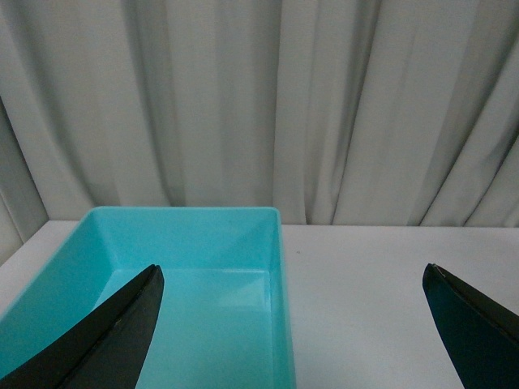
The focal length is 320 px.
- measured fingertip distance to the turquoise bin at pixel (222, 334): 0.303 m
